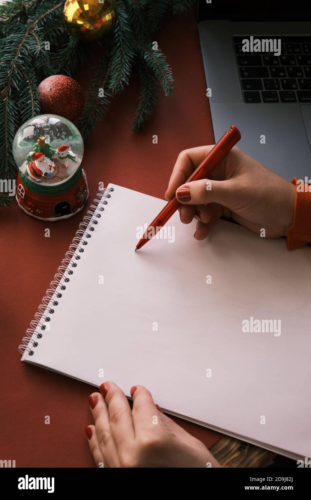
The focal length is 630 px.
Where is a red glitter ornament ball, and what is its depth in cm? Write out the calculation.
Pixel: (61, 97)
Edge pixels: (40, 83), (82, 110)
Apparent size = sqrt((82 - 40)**2 + (110 - 83)**2) = 50 px
Actual size ~ 4.7 cm
Distance from the camera = focal length * actual size / apparent size = 630 * 4.7 / 50 = 59.2 cm
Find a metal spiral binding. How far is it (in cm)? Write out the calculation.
Pixel: (62, 270)
Edge pixels: (23, 352), (107, 187)
Apparent size = sqrt((107 - 23)**2 + (352 - 187)**2) = 185 px
Actual size ~ 16.6 cm
Distance from the camera = focal length * actual size / apparent size = 630 * 16.6 / 185 = 56.5 cm
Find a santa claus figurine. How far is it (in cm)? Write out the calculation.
Pixel: (39, 167)
Edge pixels: (37, 152), (41, 181)
Apparent size = sqrt((41 - 37)**2 + (181 - 152)**2) = 29 px
Actual size ~ 2.5 cm
Distance from the camera = focal length * actual size / apparent size = 630 * 2.5 / 29 = 54.3 cm
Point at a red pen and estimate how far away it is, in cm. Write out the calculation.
Pixel: (194, 176)
Edge pixels: (135, 250), (237, 129)
Apparent size = sqrt((237 - 135)**2 + (250 - 129)**2) = 158 px
Actual size ~ 14.3 cm
Distance from the camera = focal length * actual size / apparent size = 630 * 14.3 / 158 = 57.0 cm
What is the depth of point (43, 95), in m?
0.597
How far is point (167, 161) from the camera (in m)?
0.632
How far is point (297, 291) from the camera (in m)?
0.569
